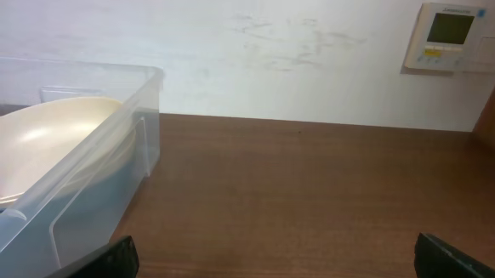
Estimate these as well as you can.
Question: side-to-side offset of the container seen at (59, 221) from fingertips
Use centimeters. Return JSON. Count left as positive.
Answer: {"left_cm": 15.0}

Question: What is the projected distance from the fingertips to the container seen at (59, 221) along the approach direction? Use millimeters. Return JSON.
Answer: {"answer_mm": 83}

